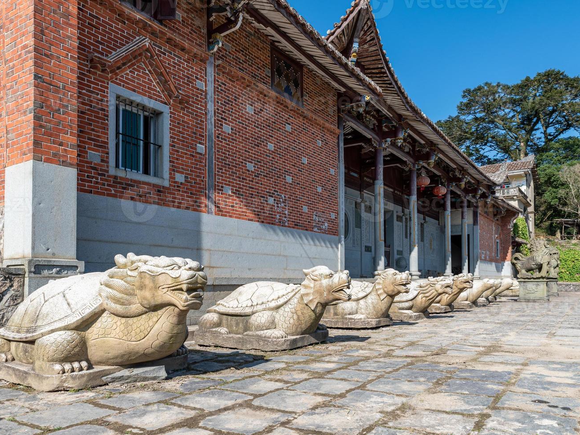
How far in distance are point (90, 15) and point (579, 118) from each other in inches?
1881

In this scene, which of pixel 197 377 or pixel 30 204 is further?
pixel 30 204

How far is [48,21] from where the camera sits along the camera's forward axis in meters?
5.92

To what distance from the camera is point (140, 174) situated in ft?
24.1

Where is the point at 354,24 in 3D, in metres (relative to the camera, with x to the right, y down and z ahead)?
(1.79, -5.33, 13.36)

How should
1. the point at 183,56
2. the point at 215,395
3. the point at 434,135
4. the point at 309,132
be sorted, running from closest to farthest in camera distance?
the point at 215,395, the point at 183,56, the point at 309,132, the point at 434,135

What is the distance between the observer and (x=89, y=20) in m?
6.72

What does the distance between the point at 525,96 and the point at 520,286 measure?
33.5m

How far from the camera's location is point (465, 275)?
39.3 feet

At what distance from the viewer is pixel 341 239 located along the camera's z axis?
42.0ft

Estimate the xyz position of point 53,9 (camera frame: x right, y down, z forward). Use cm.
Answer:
(-295, -259, 601)

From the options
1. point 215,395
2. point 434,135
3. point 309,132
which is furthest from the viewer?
point 434,135

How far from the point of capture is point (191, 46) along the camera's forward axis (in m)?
8.29

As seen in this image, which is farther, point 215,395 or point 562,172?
point 562,172

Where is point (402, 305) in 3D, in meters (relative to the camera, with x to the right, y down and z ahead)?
(2.25, 1.77, 9.72)

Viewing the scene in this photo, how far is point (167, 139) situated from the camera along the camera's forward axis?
25.7ft

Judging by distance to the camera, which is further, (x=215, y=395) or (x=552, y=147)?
(x=552, y=147)

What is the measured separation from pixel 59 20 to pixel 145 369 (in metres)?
4.57

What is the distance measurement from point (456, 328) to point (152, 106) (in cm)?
634

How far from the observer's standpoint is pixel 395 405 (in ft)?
11.2

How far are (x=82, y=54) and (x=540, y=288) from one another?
17.0m

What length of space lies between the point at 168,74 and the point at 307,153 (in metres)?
4.61

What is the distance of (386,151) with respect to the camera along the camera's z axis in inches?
635
